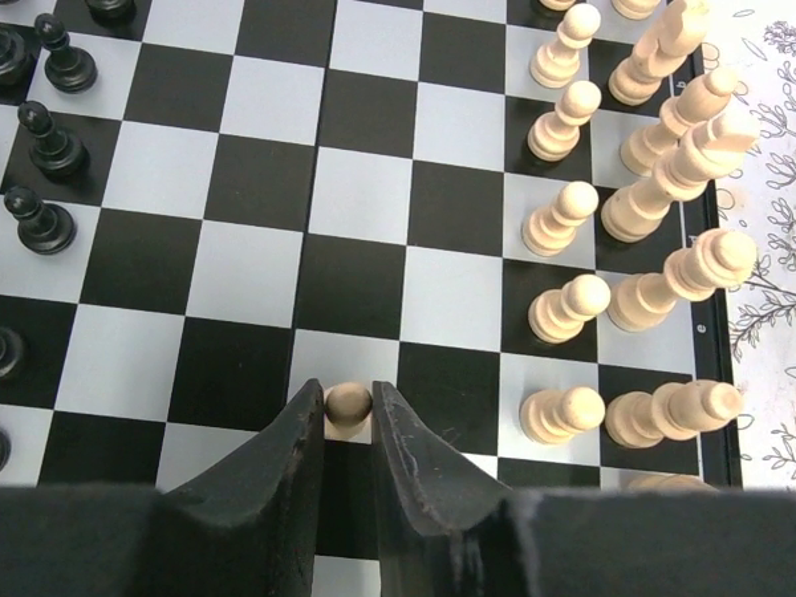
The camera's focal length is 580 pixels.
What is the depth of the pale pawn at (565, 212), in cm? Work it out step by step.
Physical size ≈ 2.7 cm
Endpoints: (530, 248), (592, 186)
Apparent size = √((592 − 530)² + (248 − 186)²) = 88 px
Distance = focal length × physical size / apparent size = 580 × 2.7 / 88 = 17.8 cm
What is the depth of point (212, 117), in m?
0.190
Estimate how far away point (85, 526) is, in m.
0.032
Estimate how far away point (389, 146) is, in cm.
19.3
